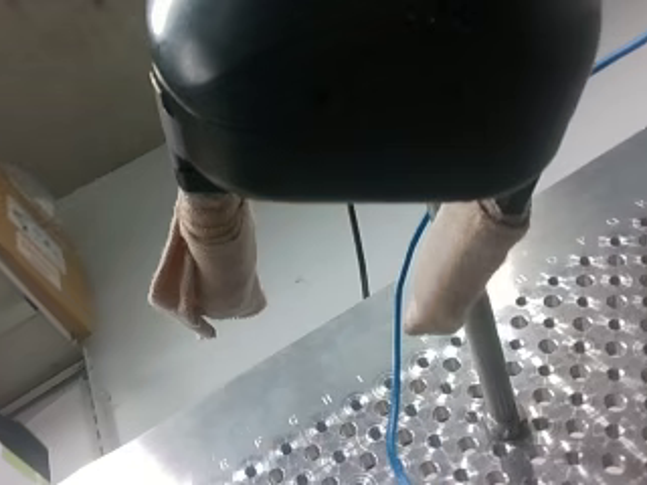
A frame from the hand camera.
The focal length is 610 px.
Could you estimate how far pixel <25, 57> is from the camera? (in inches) About 78.8in from the camera.
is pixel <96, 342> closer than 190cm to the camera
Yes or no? yes
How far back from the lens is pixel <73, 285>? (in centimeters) Roughly 159.9cm from the viewpoint.
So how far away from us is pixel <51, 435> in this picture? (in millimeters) 1335mm from the camera.
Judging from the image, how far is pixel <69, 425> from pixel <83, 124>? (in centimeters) My estimate is 122.1cm.
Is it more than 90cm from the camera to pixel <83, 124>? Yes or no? yes
